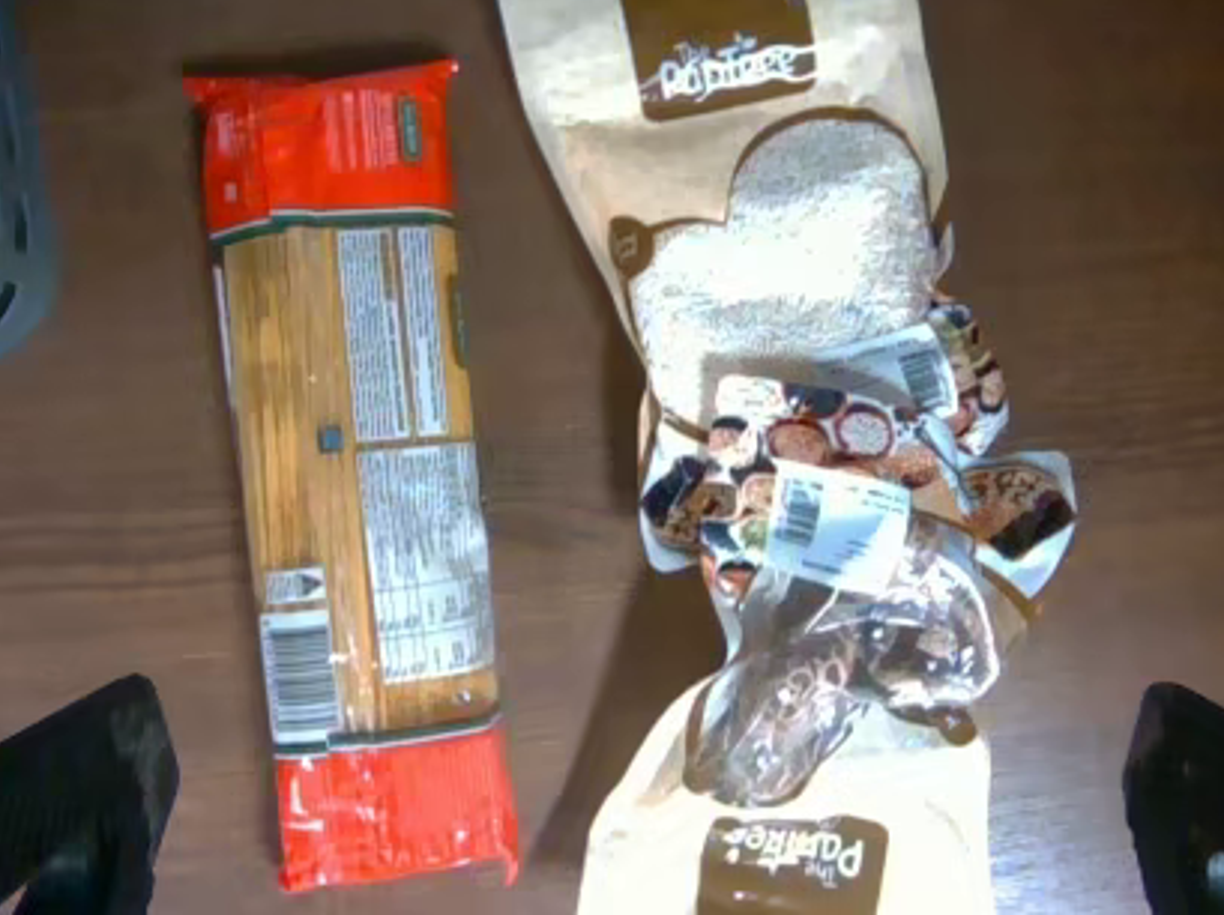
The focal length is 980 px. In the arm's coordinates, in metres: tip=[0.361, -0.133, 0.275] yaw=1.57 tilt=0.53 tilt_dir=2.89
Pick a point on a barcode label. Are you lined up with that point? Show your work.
Barcode label: at (297, 644)
Where the gripper would land: (551, 522)
Gap right in the picture ≈ -0.087 m
Gap up in the picture ≈ -0.039 m
Picture right, in the arm's axes = (cos(yaw), sin(yaw)) = (cos(1.57), sin(1.57)) = (0.001, 1.000)
Picture up, in the arm's axes = (-sin(yaw), cos(yaw)) = (-1.000, 0.001)
Move = gap right × picture right + gap up × picture up = -0.087 × (0.001, 1.000) + (-0.039) × (-1.000, 0.001) = (0.039, -0.087) m
Goal = tip + move = (0.361, -0.133) + (0.039, -0.087) = (0.400, -0.220) m
Distance to move = √(0.039² + (-0.087)²) = 0.095 m
Lined up (within 0.02 m)? 0.095 ≥ 0.02, so no
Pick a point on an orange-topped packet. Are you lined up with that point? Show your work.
Orange-topped packet: at (324, 151)
Where the gripper would land: (551, 522)
Gap right in the picture ≈ -0.082 m
Gap up in the picture ≈ 0.132 m
Picture right, in the arm's axes = (cos(yaw), sin(yaw)) = (cos(1.57), sin(1.57)) = (0.001, 1.000)
Picture up, in the arm's axes = (-sin(yaw), cos(yaw)) = (-1.000, 0.001)
Move = gap right × picture right + gap up × picture up = -0.082 × (0.001, 1.000) + 0.132 × (-1.000, 0.001) = (-0.132, -0.082) m
Goal = tip + move = (0.361, -0.133) + (-0.132, -0.082) = (0.229, -0.215) m
Distance to move = √((-0.132)² + (-0.082)²) = 0.155 m
Lined up (within 0.02 m)? 0.155 ≥ 0.02, so no
